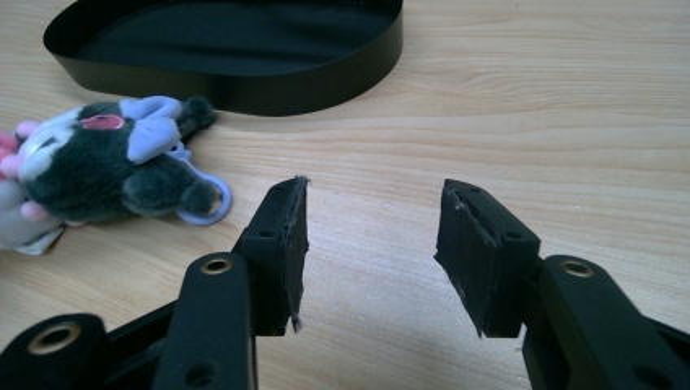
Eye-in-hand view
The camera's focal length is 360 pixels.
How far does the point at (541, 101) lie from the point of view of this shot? 7.8 inches
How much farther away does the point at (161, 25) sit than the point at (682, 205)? 6.9 inches
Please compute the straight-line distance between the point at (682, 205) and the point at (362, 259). 5.4 inches
